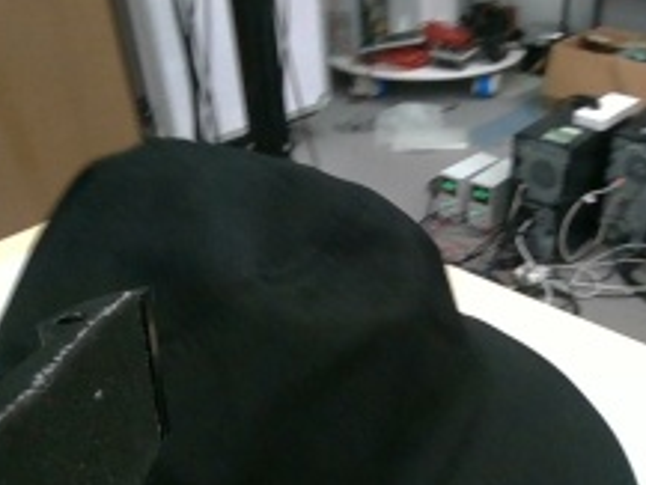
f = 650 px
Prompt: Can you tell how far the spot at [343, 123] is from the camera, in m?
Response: Close to 2.849 metres.

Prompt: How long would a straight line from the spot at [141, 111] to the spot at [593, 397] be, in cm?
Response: Somewhere around 208.5 centimetres.

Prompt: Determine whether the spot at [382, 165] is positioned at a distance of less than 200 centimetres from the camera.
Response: no

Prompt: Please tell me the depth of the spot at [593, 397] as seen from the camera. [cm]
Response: I'd say 45.5 centimetres.

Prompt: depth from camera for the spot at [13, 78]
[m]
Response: About 1.959 metres from the camera.

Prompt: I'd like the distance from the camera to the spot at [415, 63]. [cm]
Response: I'd say 301.4 centimetres.

